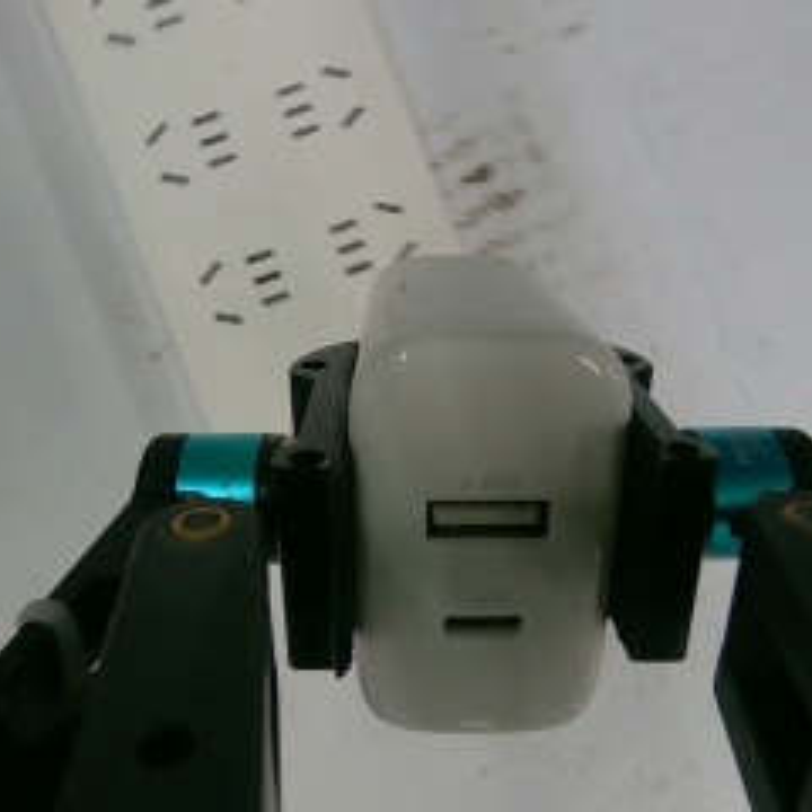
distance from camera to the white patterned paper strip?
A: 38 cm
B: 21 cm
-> B
